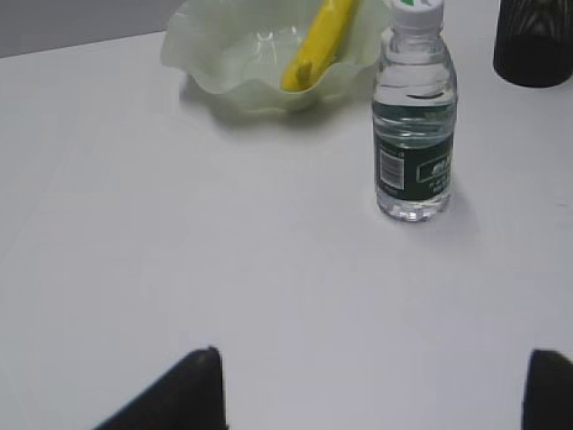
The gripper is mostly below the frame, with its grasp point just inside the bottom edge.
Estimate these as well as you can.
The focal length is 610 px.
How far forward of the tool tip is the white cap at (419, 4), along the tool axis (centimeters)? 28.1 cm.
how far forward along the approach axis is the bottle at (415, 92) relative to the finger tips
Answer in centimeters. 29.1 cm.
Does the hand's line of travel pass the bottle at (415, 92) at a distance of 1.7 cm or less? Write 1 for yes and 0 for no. 0
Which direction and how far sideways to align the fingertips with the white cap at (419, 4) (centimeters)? 3.2 cm right.
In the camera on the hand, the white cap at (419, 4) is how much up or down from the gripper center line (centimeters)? 7.1 cm up.
